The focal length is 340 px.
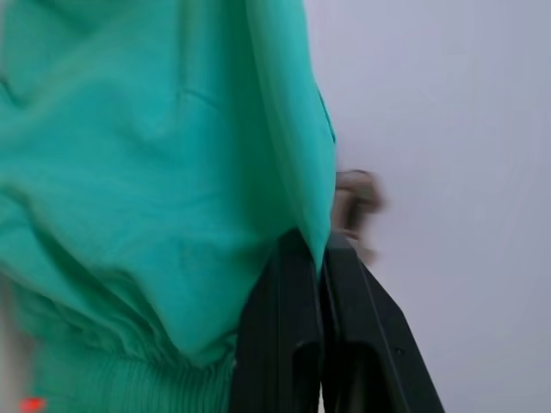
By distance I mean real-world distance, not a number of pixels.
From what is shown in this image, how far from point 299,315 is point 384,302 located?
0.72 inches

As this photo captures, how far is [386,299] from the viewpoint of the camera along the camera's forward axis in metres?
0.068

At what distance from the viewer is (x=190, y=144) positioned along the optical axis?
0.107 metres

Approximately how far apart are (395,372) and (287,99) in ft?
0.193

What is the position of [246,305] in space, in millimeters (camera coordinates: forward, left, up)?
(67, 5, -20)

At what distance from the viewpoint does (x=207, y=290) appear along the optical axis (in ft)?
0.313

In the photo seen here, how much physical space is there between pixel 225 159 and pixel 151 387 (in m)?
0.070

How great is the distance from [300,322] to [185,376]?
0.169 feet

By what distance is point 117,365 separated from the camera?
10.2cm

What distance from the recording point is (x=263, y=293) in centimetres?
6.8

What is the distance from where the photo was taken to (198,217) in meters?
0.101

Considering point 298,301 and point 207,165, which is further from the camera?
point 207,165

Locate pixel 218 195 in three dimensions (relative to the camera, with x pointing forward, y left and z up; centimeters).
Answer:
(10.4, 1.6, 0.3)

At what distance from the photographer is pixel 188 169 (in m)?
0.106

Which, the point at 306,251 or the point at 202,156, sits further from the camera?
the point at 202,156

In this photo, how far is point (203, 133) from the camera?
108 mm

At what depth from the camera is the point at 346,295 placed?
67 millimetres

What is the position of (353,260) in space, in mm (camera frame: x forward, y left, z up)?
(74, -18, -12)

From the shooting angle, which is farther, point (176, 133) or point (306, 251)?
point (176, 133)
